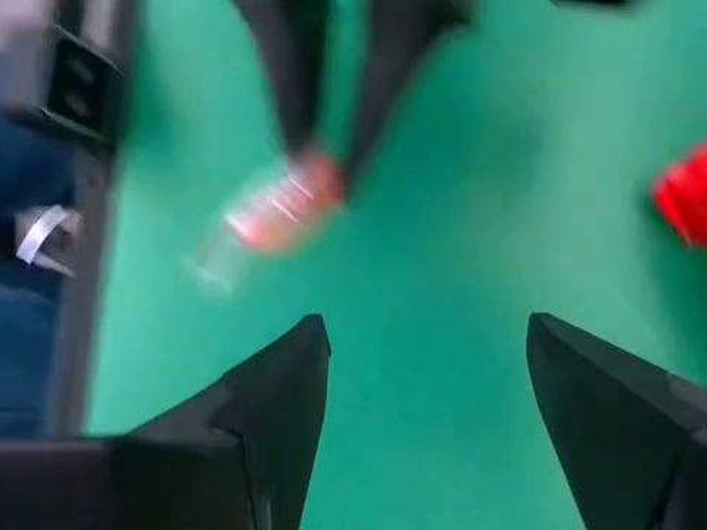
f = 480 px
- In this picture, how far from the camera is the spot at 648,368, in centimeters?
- 7.3 centimeters.
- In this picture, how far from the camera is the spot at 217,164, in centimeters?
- 25.8 centimeters.
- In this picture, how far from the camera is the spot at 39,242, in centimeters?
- 50.2 centimeters.
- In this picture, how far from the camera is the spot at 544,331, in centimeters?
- 9.3 centimeters.
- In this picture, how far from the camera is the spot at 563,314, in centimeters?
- 21.1 centimeters.
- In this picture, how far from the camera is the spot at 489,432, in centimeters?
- 21.3 centimeters.
